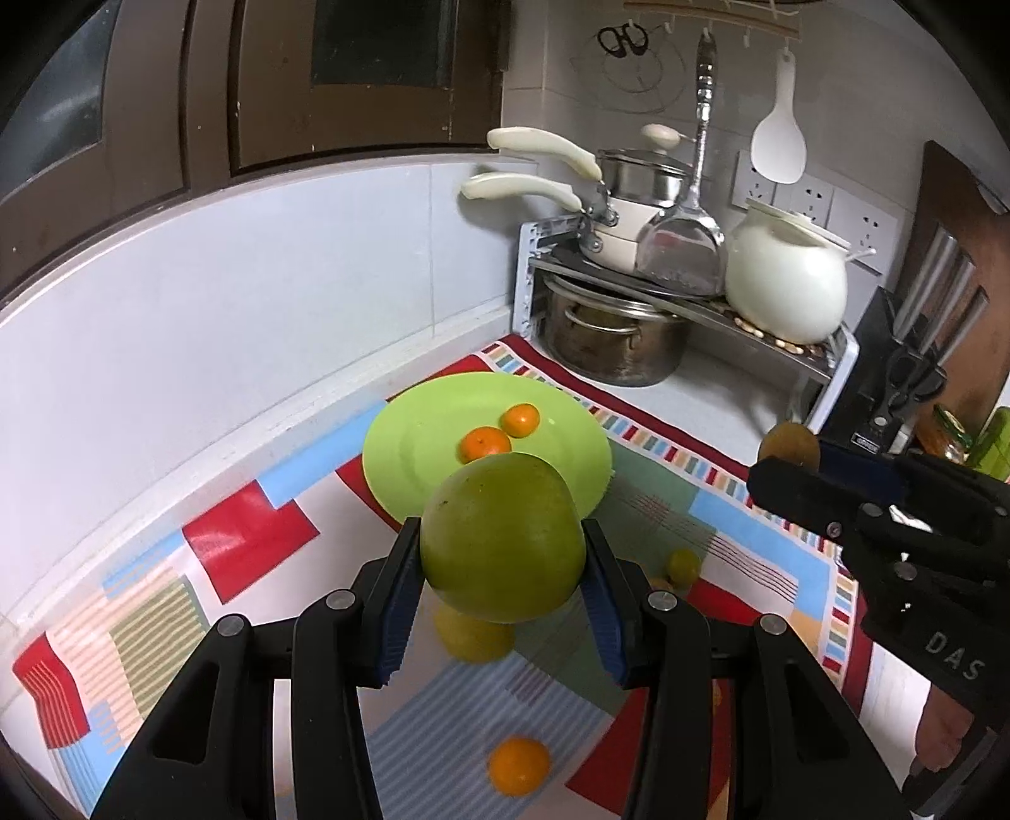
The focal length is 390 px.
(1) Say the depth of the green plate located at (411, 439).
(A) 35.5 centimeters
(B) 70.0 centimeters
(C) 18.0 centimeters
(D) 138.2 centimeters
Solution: (A)
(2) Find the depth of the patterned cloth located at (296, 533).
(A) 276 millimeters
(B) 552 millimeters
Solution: (A)
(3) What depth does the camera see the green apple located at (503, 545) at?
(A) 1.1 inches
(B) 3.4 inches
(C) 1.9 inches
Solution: (B)
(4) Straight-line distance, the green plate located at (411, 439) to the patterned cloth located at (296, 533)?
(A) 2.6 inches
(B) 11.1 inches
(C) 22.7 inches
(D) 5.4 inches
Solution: (D)
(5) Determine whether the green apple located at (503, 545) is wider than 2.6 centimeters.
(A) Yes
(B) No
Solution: (A)
